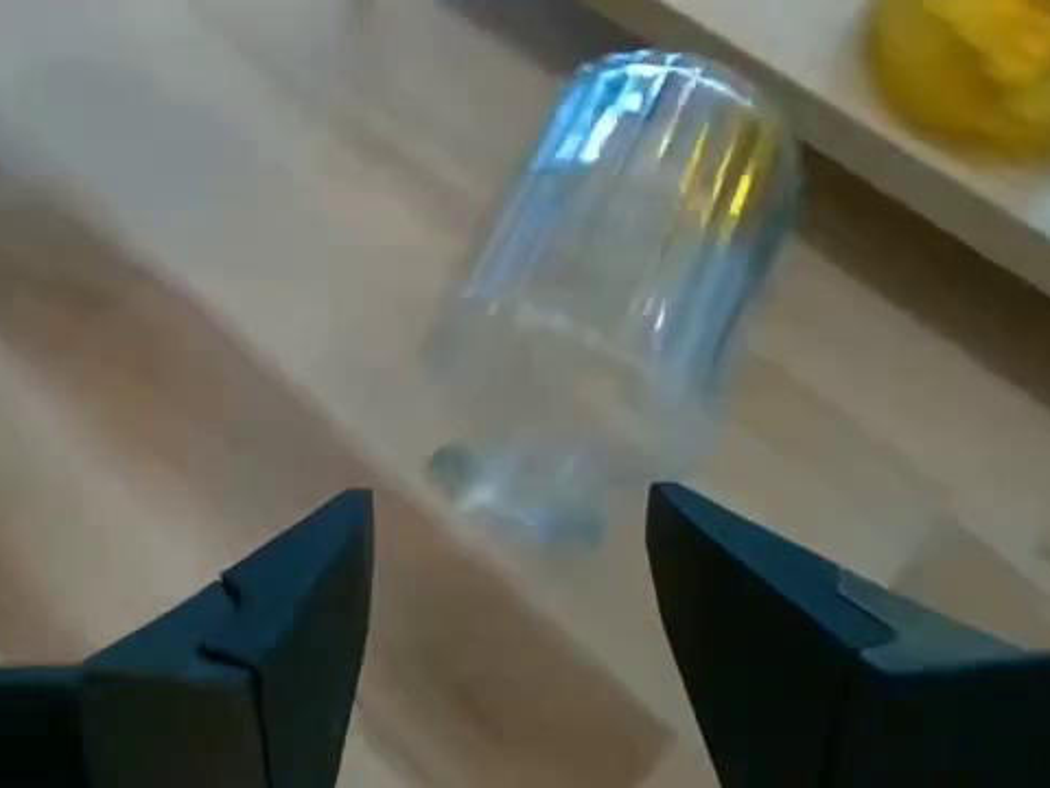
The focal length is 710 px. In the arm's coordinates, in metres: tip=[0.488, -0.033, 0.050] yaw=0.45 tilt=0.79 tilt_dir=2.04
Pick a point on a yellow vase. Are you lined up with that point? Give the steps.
Yellow vase: at (1005, 73)
Spot straight below the gripper: (499, 580)
Error right in the picture ≈ 0.099 m
Error up in the picture ≈ 0.085 m
Picture right, in the arm's axes = (cos(yaw), sin(yaw)) = (cos(0.45), sin(0.45)) = (0.900, 0.435)
Picture up, in the arm's axes = (-sin(yaw), cos(yaw)) = (-0.435, 0.900)
Move = error right × picture right + error up × picture up = 0.099 × (0.900, 0.435) + 0.085 × (-0.435, 0.900) = (0.052, 0.120) m
Target = tip + move = (0.488, -0.033) + (0.052, 0.120) = (0.540, 0.087) m
Length of the move = √(0.052² + 0.120²) = 0.131 m
Lined up (within 0.02 m)? 0.131 ≥ 0.02, so no
